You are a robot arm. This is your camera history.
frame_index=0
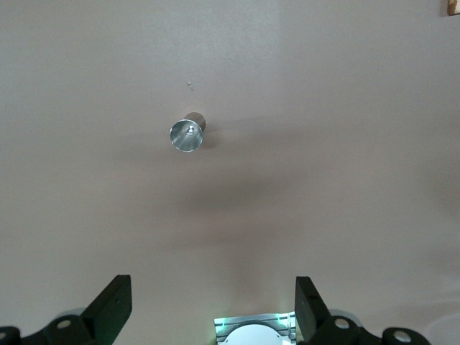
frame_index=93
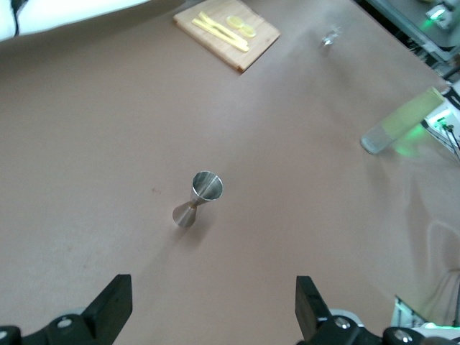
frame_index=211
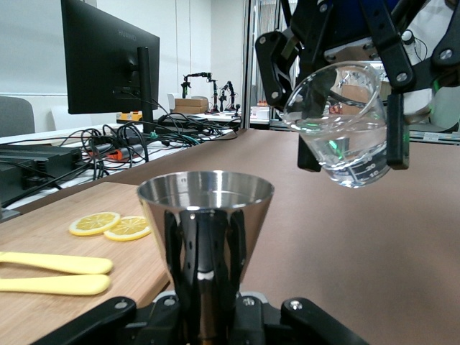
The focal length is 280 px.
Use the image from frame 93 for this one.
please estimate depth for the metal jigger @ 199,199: About 39 cm.
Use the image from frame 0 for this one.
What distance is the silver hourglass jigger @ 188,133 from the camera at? About 41 cm.
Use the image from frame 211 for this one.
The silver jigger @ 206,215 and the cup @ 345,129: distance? About 15 cm.
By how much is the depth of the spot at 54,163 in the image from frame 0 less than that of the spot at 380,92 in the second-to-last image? 60 cm.
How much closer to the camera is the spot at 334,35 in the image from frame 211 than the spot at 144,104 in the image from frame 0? 28 cm.
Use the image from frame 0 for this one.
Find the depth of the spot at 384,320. About 67 cm.
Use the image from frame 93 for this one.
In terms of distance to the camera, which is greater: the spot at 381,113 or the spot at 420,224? The spot at 381,113.
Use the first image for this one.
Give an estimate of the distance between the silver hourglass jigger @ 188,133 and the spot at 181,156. About 13 cm.
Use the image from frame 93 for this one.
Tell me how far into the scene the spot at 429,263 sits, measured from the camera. About 71 cm.
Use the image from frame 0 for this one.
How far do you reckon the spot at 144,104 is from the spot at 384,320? About 74 cm.
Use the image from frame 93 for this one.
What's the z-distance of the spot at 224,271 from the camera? About 47 cm.
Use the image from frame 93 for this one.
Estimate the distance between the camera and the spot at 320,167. About 72 cm.
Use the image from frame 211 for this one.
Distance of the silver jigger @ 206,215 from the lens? About 8 cm.
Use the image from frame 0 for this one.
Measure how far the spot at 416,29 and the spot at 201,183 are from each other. About 46 cm.
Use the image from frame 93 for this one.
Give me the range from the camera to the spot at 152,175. About 50 cm.
